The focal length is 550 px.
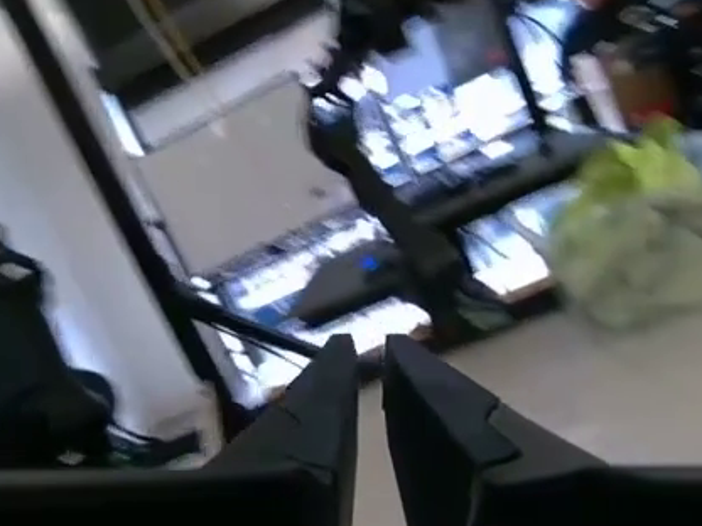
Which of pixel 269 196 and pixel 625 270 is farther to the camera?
pixel 269 196

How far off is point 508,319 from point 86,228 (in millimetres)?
3609

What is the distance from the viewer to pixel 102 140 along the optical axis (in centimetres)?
76.8

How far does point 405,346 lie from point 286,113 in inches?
137.36

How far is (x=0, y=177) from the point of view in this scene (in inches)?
135.76

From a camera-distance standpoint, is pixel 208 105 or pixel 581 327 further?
pixel 208 105

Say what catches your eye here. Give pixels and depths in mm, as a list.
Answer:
- green towels (658, 226): 602 mm

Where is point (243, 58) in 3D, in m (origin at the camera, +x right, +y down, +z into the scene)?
(-0.728, -1.386, 3.669)

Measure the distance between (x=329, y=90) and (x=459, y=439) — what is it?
741 millimetres

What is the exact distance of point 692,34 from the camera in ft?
6.80

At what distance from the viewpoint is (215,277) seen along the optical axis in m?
3.71

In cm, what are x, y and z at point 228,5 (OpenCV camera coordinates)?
(-81.4, -170.5, 358.1)

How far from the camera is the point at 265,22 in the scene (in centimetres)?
361.3

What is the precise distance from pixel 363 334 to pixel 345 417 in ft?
3.28

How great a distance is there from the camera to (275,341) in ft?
2.75

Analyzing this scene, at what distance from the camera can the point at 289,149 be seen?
3.47 m

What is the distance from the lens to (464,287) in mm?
886

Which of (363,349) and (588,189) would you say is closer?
(588,189)
